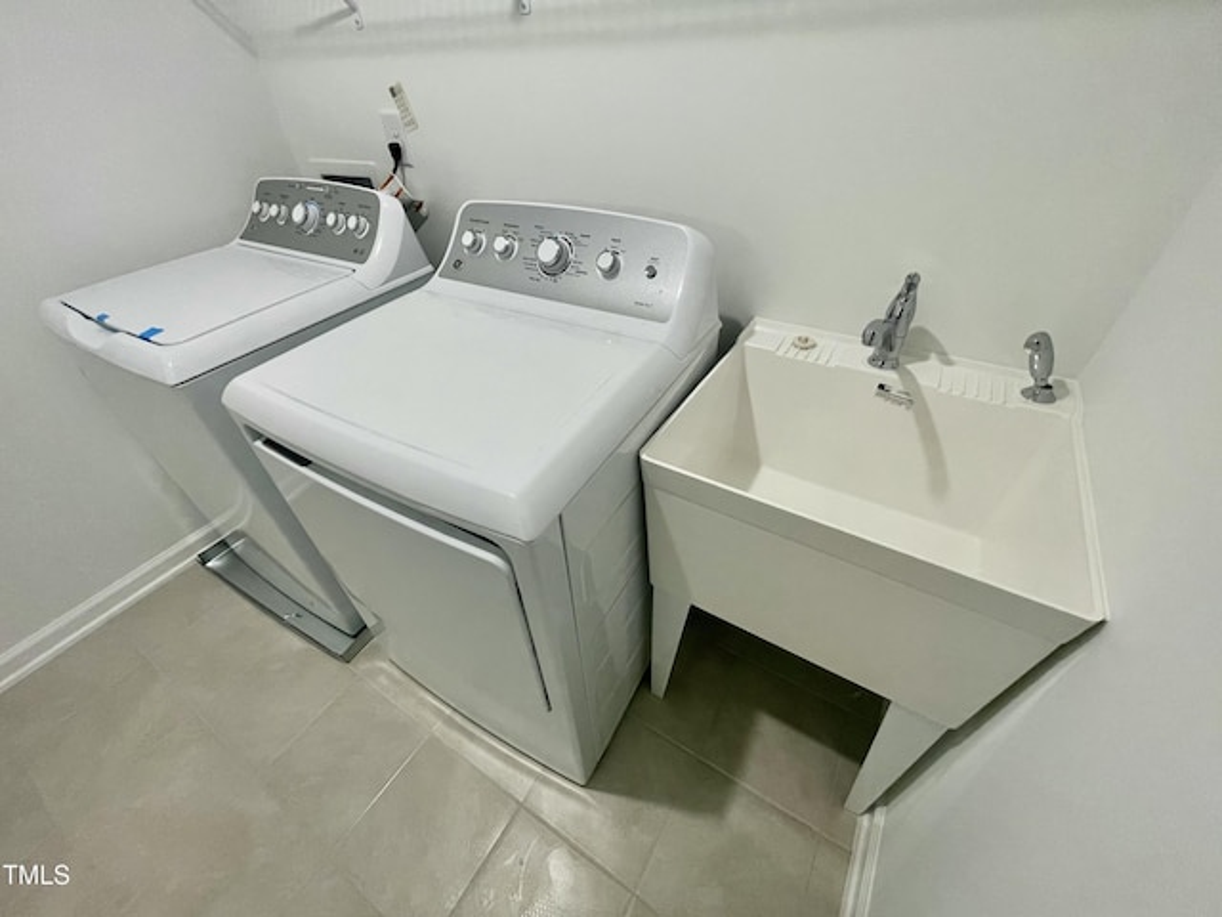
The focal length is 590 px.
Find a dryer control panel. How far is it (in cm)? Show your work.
Location: (573, 256)
Edges: (451, 239), (703, 268)
Size in the image = sqrt((703 - 451)**2 + (268 - 239)**2) = 254 px
Real size ~ 57.5 cm
Depth = focal length * real size / size in the image = 590 * 57.5 / 254 = 133.6 cm
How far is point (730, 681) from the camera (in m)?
1.800
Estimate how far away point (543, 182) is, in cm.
160.0
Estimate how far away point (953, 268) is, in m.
1.217
